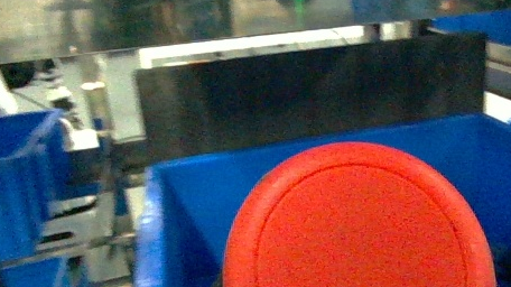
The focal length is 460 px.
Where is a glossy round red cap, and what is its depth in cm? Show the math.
Location: (361, 261)
Endpoints: (224, 258), (492, 258)
Apparent span = 492 - 224 = 268 px
Real span ≈ 4.0 cm
Distance = focal length * real span / apparent span = 460 * 4.0 / 268 = 6.9 cm
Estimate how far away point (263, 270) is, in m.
0.064
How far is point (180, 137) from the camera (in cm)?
54.1
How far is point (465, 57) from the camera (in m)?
0.631
